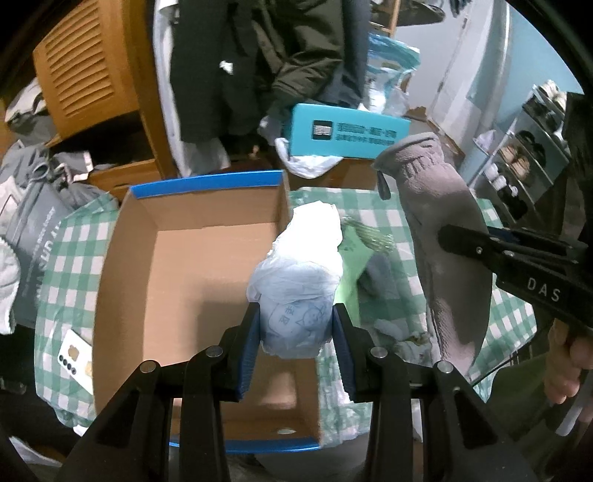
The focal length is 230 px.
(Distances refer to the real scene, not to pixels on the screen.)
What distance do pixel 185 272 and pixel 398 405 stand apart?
13.00 inches

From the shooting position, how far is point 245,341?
0.083 meters

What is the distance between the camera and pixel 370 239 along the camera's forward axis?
0.363 metres

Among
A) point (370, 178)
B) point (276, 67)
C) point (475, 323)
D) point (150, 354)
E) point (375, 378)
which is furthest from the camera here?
point (370, 178)

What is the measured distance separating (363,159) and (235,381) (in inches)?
24.97

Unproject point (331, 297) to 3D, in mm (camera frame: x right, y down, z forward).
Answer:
(19, 24, 115)

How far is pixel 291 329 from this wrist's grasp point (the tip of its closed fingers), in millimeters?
26

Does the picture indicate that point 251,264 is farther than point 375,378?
Yes

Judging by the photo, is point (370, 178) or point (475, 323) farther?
point (370, 178)

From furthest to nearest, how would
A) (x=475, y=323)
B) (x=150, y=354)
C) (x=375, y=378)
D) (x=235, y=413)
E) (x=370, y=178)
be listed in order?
(x=370, y=178)
(x=150, y=354)
(x=235, y=413)
(x=475, y=323)
(x=375, y=378)

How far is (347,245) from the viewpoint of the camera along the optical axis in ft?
1.083

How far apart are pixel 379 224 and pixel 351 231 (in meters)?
0.085

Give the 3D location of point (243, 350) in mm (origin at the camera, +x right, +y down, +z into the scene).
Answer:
(-20, 38, 78)

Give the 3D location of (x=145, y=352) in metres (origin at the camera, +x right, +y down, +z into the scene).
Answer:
(-0.211, 0.146, 0.246)

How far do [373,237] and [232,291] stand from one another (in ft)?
0.788

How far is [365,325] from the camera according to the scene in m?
0.301

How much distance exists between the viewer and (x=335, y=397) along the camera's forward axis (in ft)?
0.788

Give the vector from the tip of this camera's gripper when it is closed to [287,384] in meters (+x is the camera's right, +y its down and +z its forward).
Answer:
(-0.009, 0.137, 0.123)

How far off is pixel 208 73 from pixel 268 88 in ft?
0.618

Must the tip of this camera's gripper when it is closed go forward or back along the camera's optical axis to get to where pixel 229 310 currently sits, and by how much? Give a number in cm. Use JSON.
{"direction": "forward", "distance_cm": 16.4}

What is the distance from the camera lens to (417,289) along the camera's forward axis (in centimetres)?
35.0

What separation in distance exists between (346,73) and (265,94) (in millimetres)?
230

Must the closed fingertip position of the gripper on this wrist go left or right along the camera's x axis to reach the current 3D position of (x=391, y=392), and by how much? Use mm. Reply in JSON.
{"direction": "right", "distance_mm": 30}

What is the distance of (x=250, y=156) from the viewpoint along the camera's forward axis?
81.5cm

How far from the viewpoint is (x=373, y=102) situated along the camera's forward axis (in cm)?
50.2

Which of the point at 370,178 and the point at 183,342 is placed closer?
the point at 183,342

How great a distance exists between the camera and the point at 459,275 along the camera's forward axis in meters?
0.132
